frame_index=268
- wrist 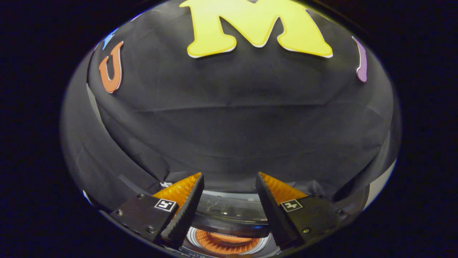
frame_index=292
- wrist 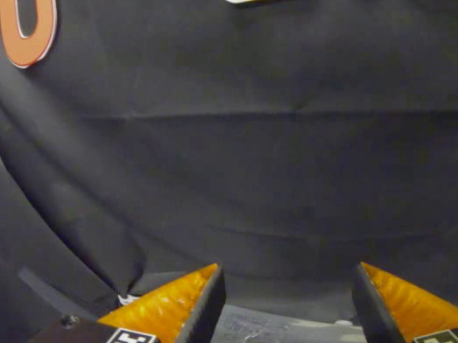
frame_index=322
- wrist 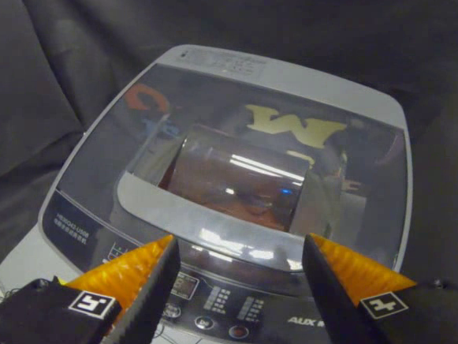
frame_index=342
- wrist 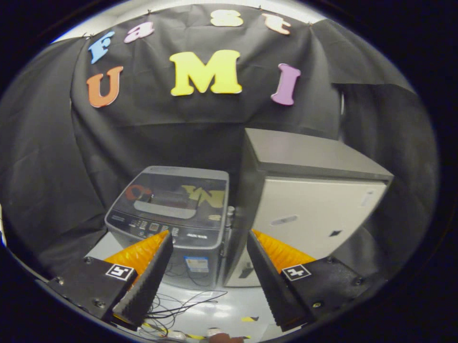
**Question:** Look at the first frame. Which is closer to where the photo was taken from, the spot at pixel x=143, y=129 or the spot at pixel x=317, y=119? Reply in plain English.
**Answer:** That's the spot at pixel x=317, y=119.

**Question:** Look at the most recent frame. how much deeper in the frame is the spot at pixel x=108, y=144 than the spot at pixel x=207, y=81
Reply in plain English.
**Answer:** It's 109 mm deeper.

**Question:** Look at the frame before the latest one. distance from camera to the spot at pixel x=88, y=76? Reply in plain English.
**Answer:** It's roughly 542 mm from the lens.

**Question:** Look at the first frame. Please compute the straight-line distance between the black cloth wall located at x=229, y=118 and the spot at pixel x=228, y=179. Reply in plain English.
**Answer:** I get 600 mm.

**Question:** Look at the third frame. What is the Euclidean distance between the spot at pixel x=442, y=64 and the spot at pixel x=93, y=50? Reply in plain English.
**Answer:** That's roughly 750 mm.

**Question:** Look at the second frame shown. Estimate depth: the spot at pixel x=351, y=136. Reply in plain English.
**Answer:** I'd estimate 368 mm.

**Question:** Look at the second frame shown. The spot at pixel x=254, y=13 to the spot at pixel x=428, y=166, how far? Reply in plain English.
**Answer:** That's roughly 357 mm.

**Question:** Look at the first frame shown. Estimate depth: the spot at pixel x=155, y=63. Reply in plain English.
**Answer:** Its depth is about 238 mm.

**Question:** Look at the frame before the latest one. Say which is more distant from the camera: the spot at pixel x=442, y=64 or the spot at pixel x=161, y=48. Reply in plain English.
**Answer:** That's the spot at pixel x=161, y=48.

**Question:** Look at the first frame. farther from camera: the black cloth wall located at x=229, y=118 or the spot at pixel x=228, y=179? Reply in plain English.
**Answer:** The spot at pixel x=228, y=179, by depth.

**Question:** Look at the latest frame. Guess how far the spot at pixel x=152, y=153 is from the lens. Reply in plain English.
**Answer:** It's roughly 628 mm from the lens.

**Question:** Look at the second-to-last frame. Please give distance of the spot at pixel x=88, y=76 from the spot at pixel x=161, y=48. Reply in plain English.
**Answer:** Around 258 mm, point to point.

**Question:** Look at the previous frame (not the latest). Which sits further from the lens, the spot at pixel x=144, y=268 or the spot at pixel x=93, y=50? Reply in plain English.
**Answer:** The spot at pixel x=93, y=50, it's more distant.

